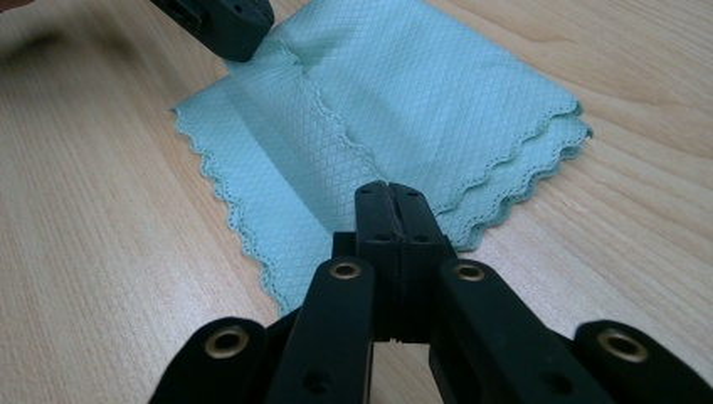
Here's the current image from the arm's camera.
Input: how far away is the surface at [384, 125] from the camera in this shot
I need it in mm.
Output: 143
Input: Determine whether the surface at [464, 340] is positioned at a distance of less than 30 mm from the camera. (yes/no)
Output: No
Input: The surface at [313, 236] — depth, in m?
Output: 0.115
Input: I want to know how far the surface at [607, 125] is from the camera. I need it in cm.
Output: 14.2
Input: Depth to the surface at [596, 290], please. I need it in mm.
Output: 113
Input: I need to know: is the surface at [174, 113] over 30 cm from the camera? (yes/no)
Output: No
